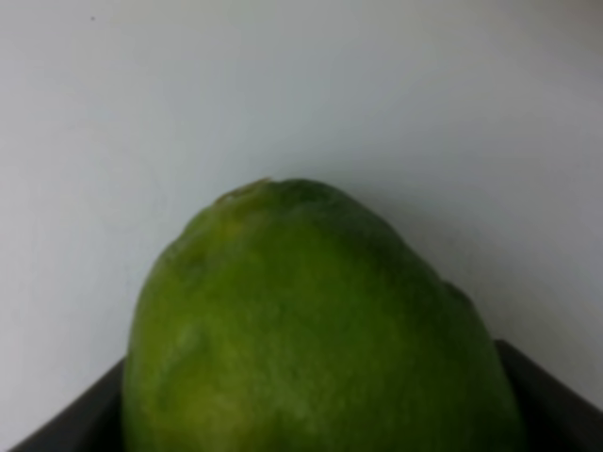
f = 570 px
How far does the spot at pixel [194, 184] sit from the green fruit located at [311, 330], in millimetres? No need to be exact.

77 millimetres.

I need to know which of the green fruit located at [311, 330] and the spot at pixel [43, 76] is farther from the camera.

The spot at pixel [43, 76].

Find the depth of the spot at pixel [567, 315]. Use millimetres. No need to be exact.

137 millimetres.

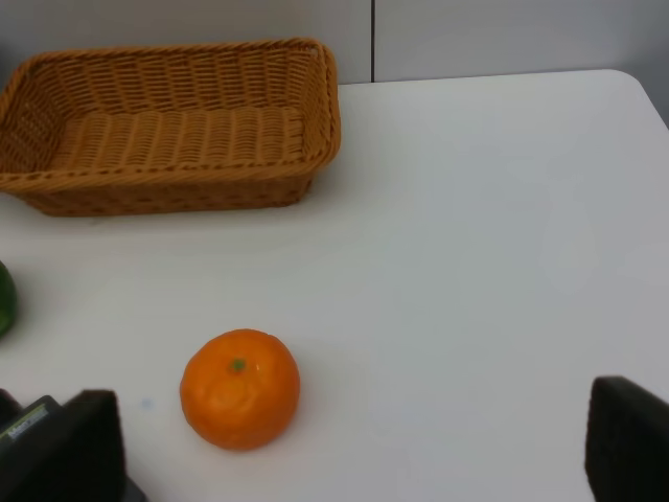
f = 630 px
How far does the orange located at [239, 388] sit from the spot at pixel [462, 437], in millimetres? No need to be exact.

143 millimetres.

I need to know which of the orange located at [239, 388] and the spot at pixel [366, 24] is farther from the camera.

The spot at pixel [366, 24].

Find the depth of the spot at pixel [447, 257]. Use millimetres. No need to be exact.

504 millimetres.

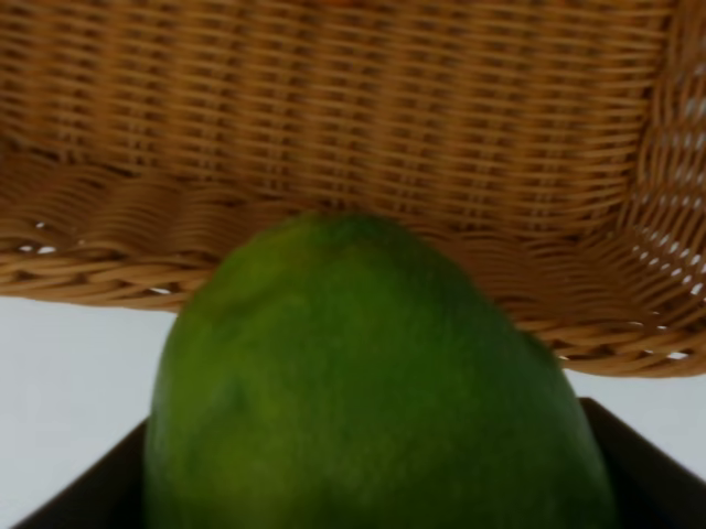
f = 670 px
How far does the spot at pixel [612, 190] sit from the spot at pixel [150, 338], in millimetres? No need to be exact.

189 millimetres.

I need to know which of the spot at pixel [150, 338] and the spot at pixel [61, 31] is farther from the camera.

The spot at pixel [150, 338].

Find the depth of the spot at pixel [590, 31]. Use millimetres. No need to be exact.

243 millimetres.

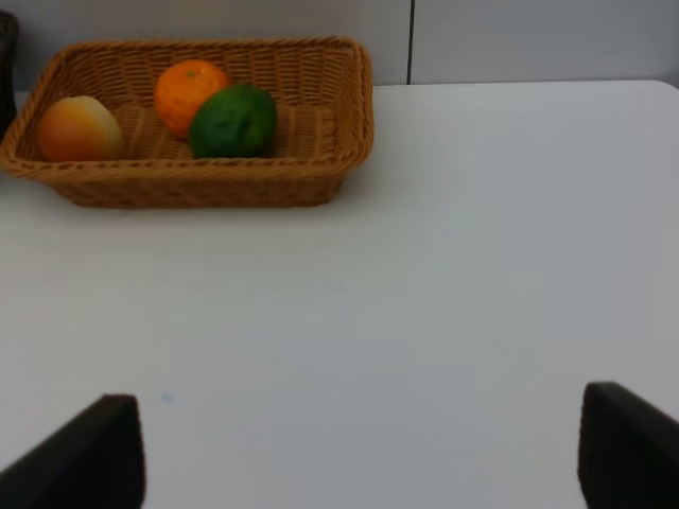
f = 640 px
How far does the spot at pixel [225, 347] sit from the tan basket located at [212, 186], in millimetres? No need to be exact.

138 millimetres.

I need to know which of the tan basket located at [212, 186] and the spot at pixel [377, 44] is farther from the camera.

The spot at pixel [377, 44].

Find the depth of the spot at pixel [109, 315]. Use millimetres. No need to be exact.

479 millimetres.

